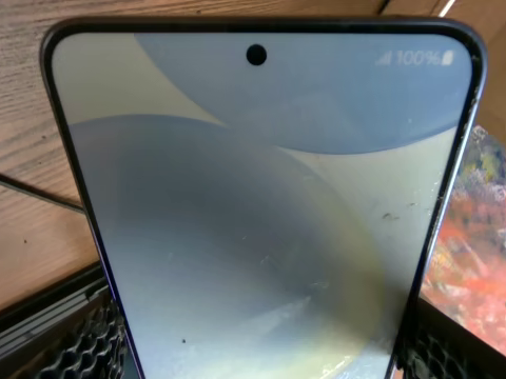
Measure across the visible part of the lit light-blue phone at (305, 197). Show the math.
True span ≈ 7.9 cm
Endpoints: (82, 197), (449, 197)
Span in pixels = 449 - 82 = 367 px
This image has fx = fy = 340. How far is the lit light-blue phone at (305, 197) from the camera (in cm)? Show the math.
Distance from the camera = focal length × true span / span in pixels = 340 × 7.9 / 367 = 7.3 cm
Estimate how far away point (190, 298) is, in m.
0.087
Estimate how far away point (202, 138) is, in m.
0.067
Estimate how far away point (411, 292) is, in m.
0.085
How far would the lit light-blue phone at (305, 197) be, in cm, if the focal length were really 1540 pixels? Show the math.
Distance from the camera = focal length × true span / span in pixels = 1540 × 7.9 / 367 = 33.1 cm
